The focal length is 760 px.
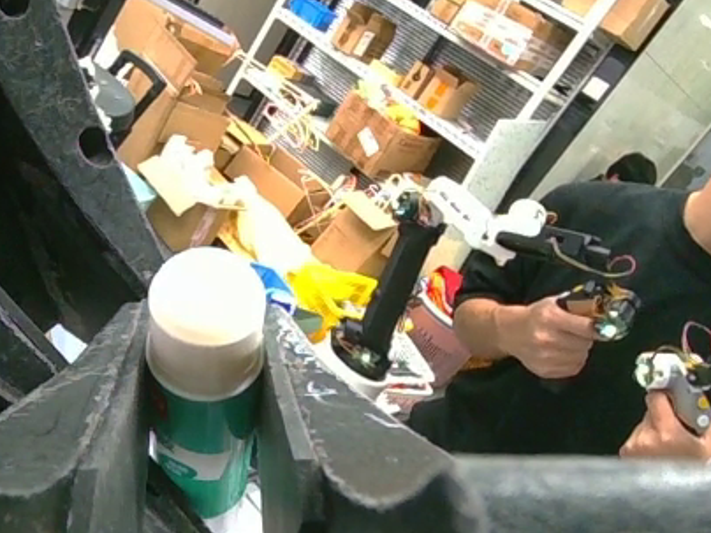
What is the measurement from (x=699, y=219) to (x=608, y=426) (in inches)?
11.18

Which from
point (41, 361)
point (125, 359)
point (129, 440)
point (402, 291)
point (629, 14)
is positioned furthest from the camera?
point (629, 14)

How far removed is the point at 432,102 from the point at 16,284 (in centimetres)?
390.3

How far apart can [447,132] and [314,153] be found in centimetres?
72.8

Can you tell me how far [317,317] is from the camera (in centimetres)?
299.2

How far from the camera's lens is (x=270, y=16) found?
4.244 m

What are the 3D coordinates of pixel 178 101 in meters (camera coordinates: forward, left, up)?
(3.148, 0.758, 0.709)

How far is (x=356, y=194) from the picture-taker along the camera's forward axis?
356.5 cm

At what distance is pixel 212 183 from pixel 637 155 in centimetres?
242.6

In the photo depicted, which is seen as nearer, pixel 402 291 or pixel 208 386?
pixel 208 386

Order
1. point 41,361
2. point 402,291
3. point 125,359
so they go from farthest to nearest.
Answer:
1. point 402,291
2. point 41,361
3. point 125,359

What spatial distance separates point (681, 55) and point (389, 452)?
449.3 centimetres

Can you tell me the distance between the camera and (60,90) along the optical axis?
14.4cm

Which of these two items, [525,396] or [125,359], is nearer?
[125,359]

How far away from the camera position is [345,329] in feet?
3.605

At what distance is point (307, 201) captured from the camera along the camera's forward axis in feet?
11.955

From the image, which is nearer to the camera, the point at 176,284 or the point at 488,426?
the point at 176,284

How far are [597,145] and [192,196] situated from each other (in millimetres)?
2215

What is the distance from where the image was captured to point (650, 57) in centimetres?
394.4

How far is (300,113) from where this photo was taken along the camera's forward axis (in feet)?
13.347

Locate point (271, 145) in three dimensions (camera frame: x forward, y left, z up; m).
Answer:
(3.919, 0.442, 0.633)

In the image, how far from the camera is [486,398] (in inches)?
42.41

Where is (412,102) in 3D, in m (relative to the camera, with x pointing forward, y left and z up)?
(3.919, -0.275, 0.832)
